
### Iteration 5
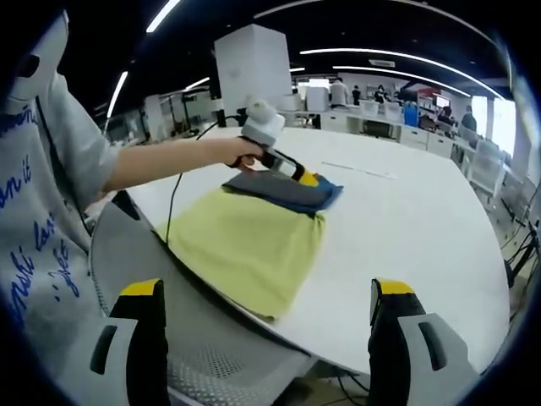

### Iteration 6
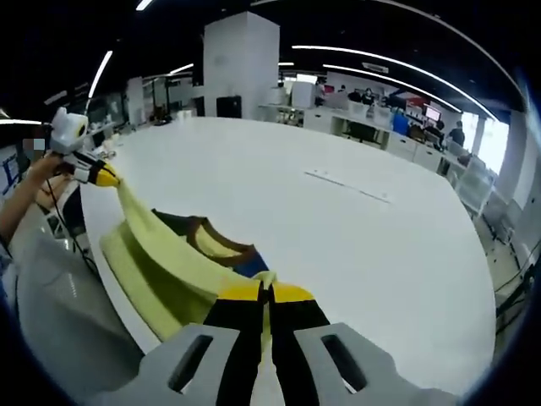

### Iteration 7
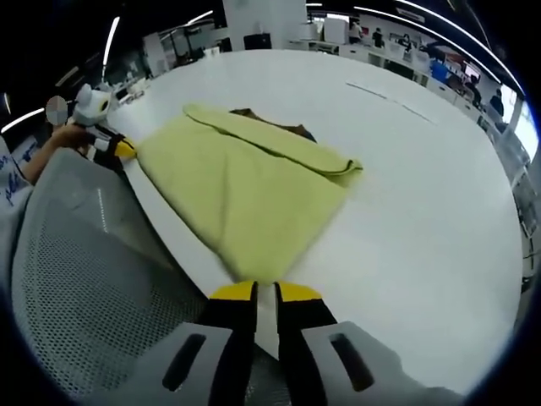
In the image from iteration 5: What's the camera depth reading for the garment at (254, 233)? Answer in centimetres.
I'd say 36.8 centimetres.

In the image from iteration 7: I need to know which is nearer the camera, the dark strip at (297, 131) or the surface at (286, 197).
Closer: the surface at (286, 197)

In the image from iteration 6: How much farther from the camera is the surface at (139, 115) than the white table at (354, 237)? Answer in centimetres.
Roughly 366.9 centimetres farther from the camera.

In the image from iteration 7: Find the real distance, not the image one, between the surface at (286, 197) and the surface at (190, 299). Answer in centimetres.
That's roughly 13.9 centimetres.

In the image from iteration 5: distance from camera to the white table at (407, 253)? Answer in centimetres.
25.9 centimetres or so.

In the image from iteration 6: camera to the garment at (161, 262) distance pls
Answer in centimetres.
18.3 centimetres from the camera.

